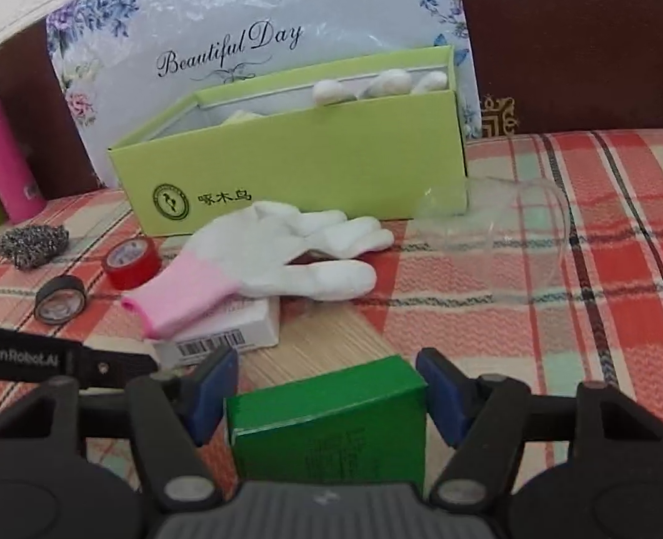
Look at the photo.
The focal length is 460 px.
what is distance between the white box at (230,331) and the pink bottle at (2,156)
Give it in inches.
21.1 inches
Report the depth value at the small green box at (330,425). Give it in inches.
4.3 inches
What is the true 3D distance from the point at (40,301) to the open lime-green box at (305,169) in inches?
8.8 inches
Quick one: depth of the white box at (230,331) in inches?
9.2 inches
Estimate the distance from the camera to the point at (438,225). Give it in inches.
12.1 inches
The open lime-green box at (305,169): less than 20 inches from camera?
yes
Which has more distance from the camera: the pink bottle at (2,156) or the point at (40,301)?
the pink bottle at (2,156)
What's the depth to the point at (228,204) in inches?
13.8 inches
